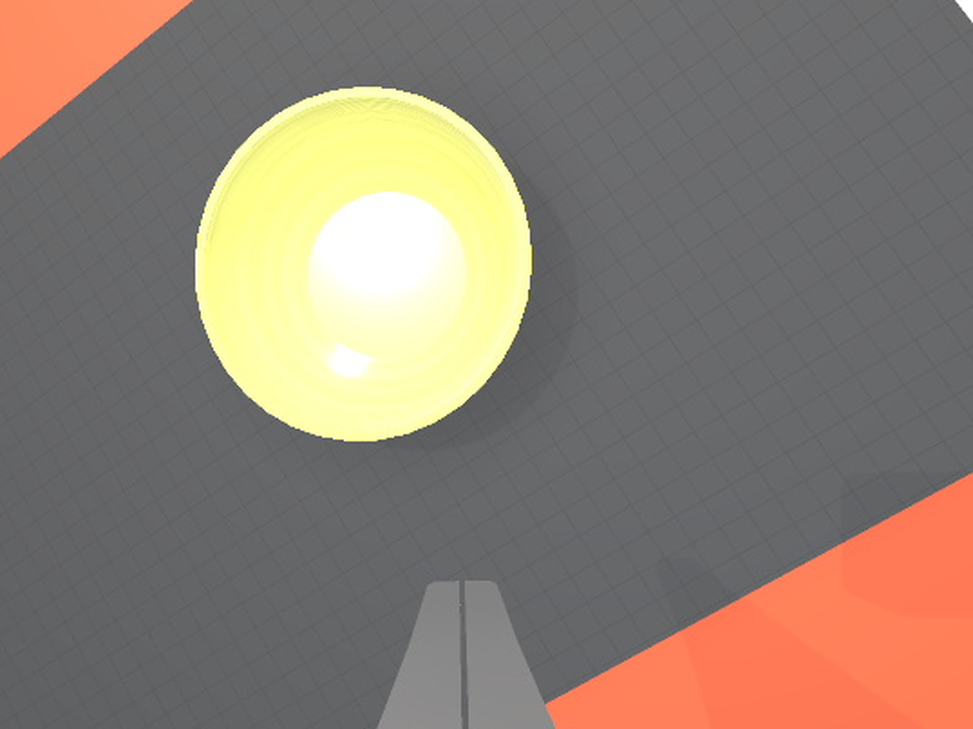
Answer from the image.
Lining up the fingers on the bowl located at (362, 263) means moving them 1.4 in to the left and 0.2 in up.
Aligning the TCP with pixel (415, 187) requires a shift to the left.
Only counting the approach direction, the bowl is forward of the fingertip plane by 6.1 in.
From the look of it, pixel (415, 187) is 9.9 in from the camera.
Going by the hand-eye camera, the hand must shift toward pixel (415, 187) up.
